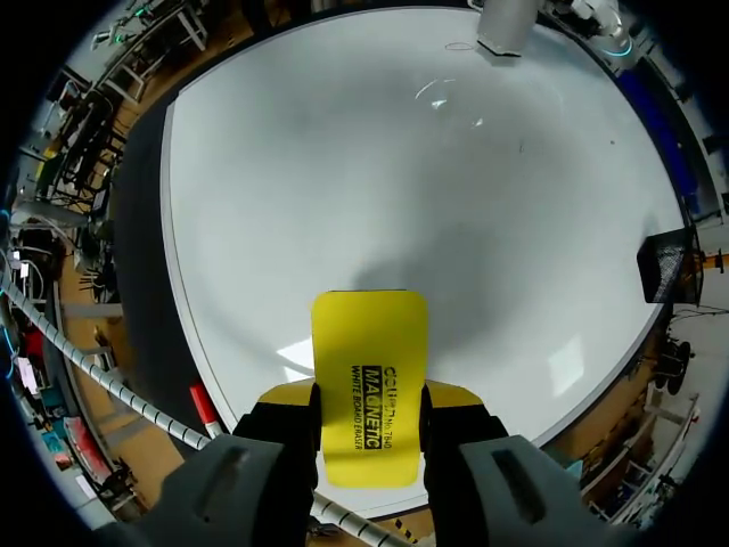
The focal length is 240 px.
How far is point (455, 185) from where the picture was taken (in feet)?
0.535

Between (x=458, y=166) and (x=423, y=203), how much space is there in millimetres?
46

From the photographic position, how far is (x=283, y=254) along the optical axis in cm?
16.4

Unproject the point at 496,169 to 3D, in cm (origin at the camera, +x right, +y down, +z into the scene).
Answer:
(10.3, -9.0, 16.3)

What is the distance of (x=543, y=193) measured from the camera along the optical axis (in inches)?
6.31

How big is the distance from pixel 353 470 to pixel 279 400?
0.050 m

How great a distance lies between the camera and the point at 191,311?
163mm

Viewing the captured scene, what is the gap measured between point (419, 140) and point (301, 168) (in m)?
0.096

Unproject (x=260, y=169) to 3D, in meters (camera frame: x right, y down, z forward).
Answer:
(-0.092, -0.091, 0.170)

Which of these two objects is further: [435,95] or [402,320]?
[435,95]

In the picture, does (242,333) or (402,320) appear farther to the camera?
(242,333)

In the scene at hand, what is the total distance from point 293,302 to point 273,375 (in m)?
0.058

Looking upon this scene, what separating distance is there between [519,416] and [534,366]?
4.7 centimetres

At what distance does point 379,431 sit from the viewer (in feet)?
0.285

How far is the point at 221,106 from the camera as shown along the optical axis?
0.179 meters

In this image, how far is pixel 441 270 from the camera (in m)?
0.160

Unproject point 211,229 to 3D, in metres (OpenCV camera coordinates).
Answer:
(-0.135, -0.042, 0.168)

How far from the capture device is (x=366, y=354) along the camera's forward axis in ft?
0.298

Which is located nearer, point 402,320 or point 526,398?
point 402,320

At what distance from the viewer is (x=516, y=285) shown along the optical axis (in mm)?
157

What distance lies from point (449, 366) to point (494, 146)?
184mm
